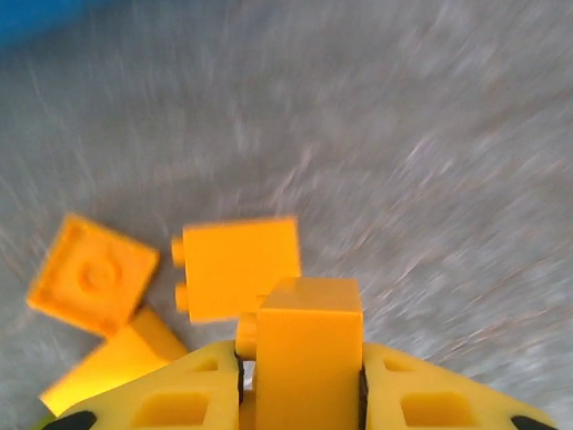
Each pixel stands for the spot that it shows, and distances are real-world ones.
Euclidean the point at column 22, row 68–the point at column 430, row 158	6 in
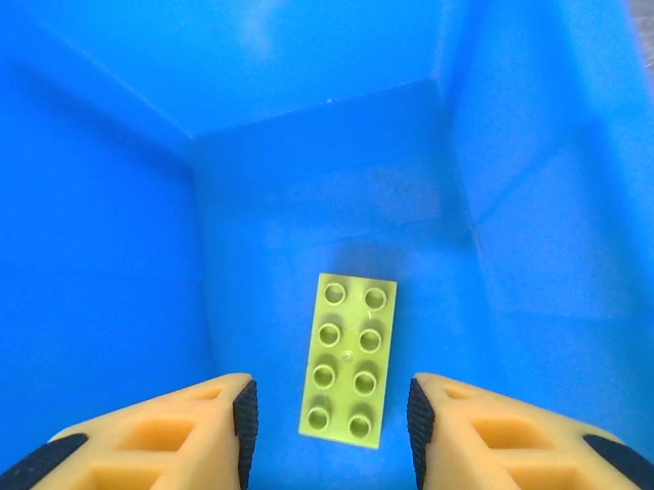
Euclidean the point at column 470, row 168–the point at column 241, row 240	4 in
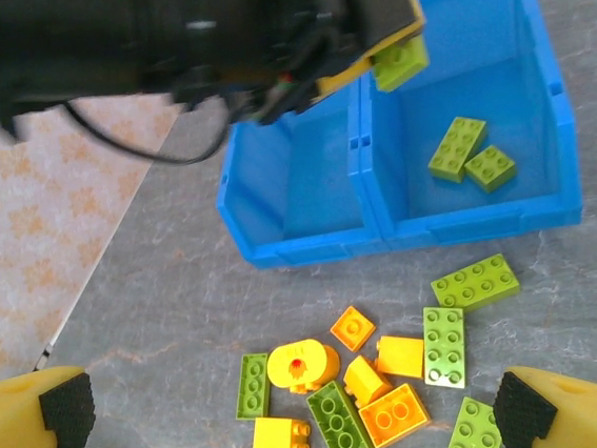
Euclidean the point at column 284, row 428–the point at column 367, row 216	8 in
